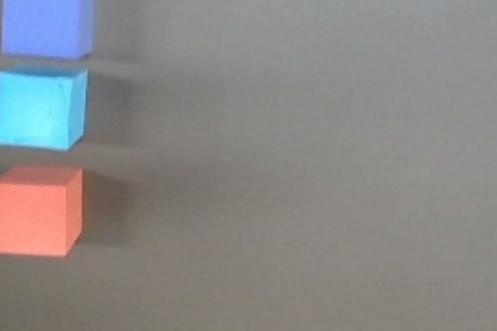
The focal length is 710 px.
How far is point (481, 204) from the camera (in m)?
0.642
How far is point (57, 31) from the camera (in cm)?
55.4
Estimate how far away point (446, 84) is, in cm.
62.3
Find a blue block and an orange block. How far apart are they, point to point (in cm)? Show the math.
Blue block: pixel (37, 99), depth ≈ 56.5 cm
Orange block: pixel (37, 200), depth ≈ 58.1 cm
Difference across the image ≈ 8.4 cm
Depth difference = 58.1 - 56.5 = 1.6 cm
Total distance = √(difference across the image² + depth difference²) = √(8.4² + 1.6²) = 8.6 cm
